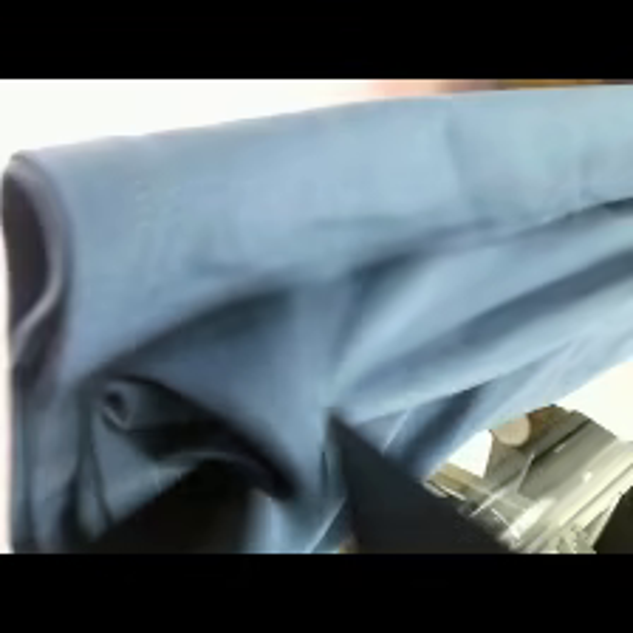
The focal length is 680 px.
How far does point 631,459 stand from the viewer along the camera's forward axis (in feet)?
2.502

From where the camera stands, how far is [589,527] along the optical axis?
0.722 m

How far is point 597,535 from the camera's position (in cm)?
78.3

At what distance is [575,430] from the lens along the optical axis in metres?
0.608

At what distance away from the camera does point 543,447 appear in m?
0.582

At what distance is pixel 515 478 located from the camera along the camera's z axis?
56.8 cm

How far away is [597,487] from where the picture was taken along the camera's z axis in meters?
0.714
